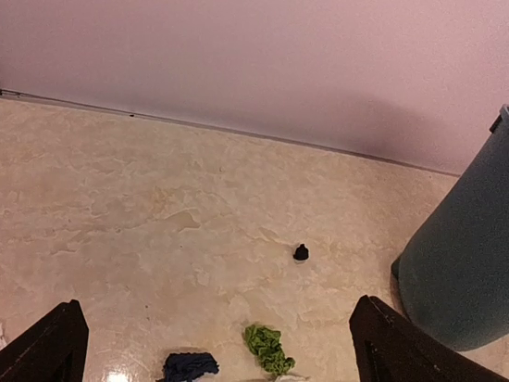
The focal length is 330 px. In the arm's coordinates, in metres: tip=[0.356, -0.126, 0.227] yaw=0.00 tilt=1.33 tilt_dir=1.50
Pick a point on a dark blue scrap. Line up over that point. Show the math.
Dark blue scrap: pixel (191, 365)
Spot straight below the gripper: below the image
Gap right in the image ≈ 0.032 m
Gap up in the image ≈ 0.033 m
Image right, in the arm's axes = (cos(yaw), sin(yaw)) = (cos(0.00), sin(0.00)) = (1.000, 0.000)
Image up, in the arm's axes = (-sin(yaw), cos(yaw)) = (0.000, 1.000)
Move = gap right × image right + gap up × image up = 0.032 × (1.000, 0.000) + 0.033 × (0.000, 1.000) = (0.032, 0.033) m
Goal = tip + move = (0.356, -0.126) + (0.032, 0.033) = (0.388, -0.093) m
Distance to move = √(0.032² + 0.033²) = 0.046 m
Lined up before moving (within 0.02 m)? 0.046 ≥ 0.02, so no
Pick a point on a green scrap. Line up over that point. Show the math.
Green scrap: pixel (269, 348)
Spot straight below the gripper: below the image
Gap right in the image ≈ 0.113 m
Gap up in the image ≈ 0.057 m
Image right, in the arm's axes = (cos(yaw), sin(yaw)) = (cos(0.00), sin(0.00)) = (1.000, 0.000)
Image up, in the arm's axes = (-sin(yaw), cos(yaw)) = (0.000, 1.000)
Move = gap right × image right + gap up × image up = 0.113 × (1.000, 0.000) + 0.057 × (0.000, 1.000) = (0.113, 0.057) m
Goal = tip + move = (0.356, -0.126) + (0.113, 0.057) = (0.469, -0.069) m
Distance to move = √(0.113² + 0.057²) = 0.127 m
Lined up before moving (within 0.02 m)? 0.127 ≥ 0.02, so no
